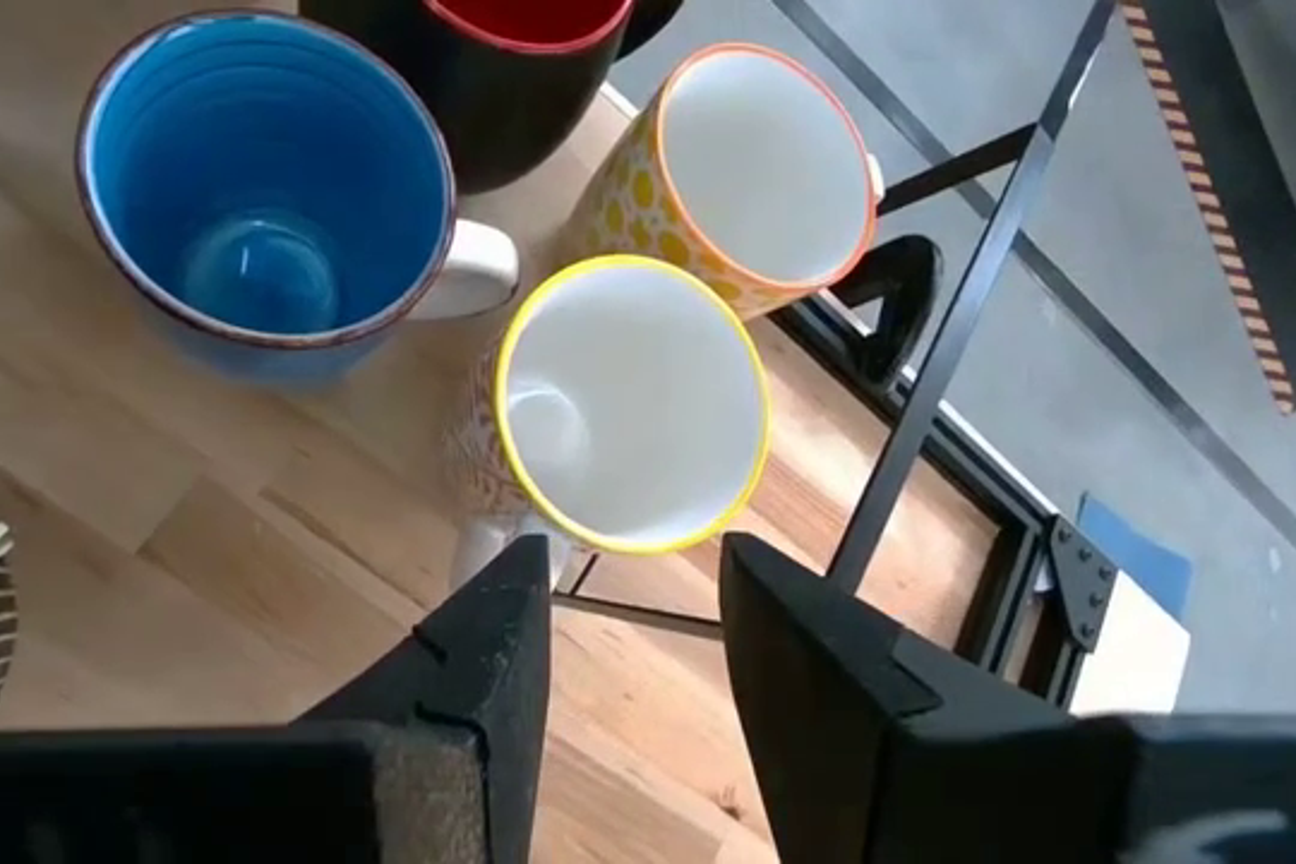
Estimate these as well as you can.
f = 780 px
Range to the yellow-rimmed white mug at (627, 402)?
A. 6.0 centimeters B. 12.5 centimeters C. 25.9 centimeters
C
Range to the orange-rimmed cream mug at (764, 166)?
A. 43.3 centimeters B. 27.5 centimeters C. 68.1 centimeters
B
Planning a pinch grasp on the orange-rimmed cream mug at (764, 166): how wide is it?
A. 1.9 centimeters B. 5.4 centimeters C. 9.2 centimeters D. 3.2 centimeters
C
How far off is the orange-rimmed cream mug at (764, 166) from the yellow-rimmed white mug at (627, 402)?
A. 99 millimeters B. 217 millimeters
A
